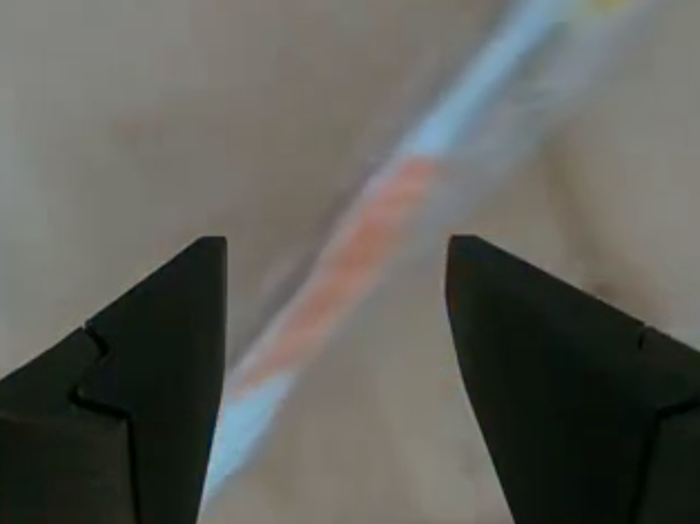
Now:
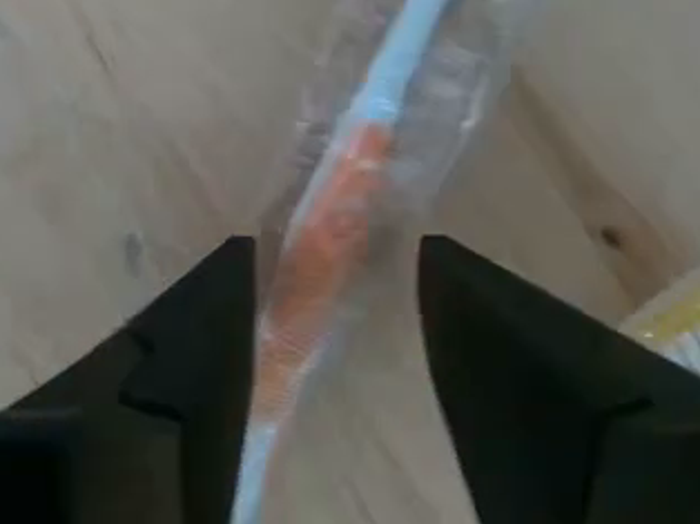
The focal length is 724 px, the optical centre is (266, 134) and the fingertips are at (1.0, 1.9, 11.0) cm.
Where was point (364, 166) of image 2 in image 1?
[409, 188]
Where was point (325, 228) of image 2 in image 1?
[364, 233]
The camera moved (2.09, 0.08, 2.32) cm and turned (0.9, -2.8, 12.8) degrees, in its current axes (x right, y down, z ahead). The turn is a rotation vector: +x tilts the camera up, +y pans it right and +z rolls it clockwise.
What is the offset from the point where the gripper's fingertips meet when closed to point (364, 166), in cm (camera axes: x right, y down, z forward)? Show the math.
Same point in image 1: (409, 188)
Lens distortion: small
Corrected for the turn = (409, 188) rotated by (-0.9, 2.8, -12.8) degrees = (456, 163)
Parallax in x = 456 - 364 = 92 px
Pixels from centre = 456 - 266 = 190 px
Depth = (focal length * move right - pixels from centre * move ahead) / parallax = (724 * 2.09 - 190 * 2.32) / 92 = (1513.16 - 440.8) / 92 = 1072.36 / 92 = 11.7 cm
Right of the camera = (x - centre x) * depth / focal length = (364 - 266) * 11.7 / 724 = 1.6 cm
Down from the camera = (y - centre y) * depth / focal length = (166 - 134) * 11.7 / 724 = 0.5 cm
Offset = (right, down, depth) - fingertips = (1.6, 0.5, 11.7) - (1.0, 1.9, 11.0) = (0.6, -1.4, 0.7) cm
Would closing now pinch that exact spot? maybe
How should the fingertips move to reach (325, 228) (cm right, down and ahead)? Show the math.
Same point in image 1: (364, 233)
Lens distortion: small
Corrected for the turn = (364, 233) rotated by (-0.9, 2.8, -12.8) degrees = (421, 217)
Parallax in x = 421 - 325 = 96 px
Pixels from centre = 421 - 266 = 155 px
Depth = (focal length * move right - pixels from centre * move ahead) / parallax = (724 * 2.09 - 155 * 2.32) / 96 = (1513.16 - 359.6) / 96 = 1153.56 / 96 = 12.0 cm
Right of the camera = (x - centre x) * depth / focal length = (325 - 266) * 12.0 / 724 = 1.0 cm
Down from the camera = (y - centre y) * depth / focal length = (228 - 134) * 12.0 / 724 = 1.6 cm
Offset = (right, down, depth) - fingertips = (1.0, 1.6, 12.0) - (1.0, 1.9, 11.0) = (0.0, -0.3, 1.0) cm
Would closing now pinch that exact spot? maybe
